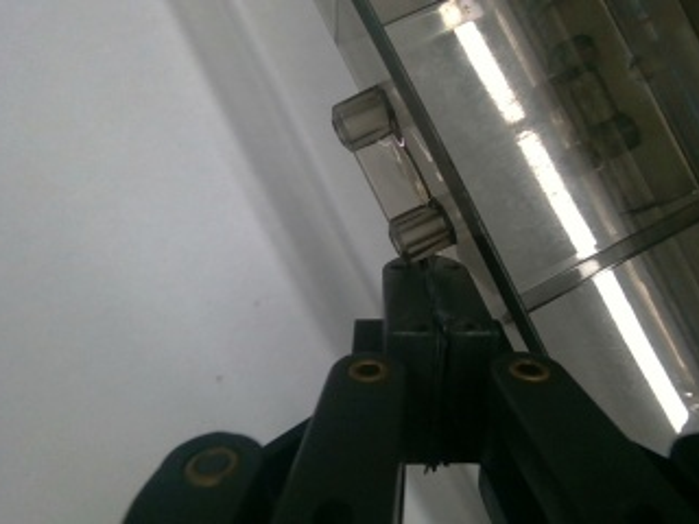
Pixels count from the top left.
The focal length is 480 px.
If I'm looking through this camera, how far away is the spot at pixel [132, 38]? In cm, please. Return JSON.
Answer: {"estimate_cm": 13.9}
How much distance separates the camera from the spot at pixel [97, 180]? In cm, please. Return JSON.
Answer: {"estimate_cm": 13.5}
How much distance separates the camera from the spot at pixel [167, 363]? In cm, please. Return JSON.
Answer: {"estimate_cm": 13.1}
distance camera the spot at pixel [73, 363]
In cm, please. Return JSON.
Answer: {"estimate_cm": 12.9}
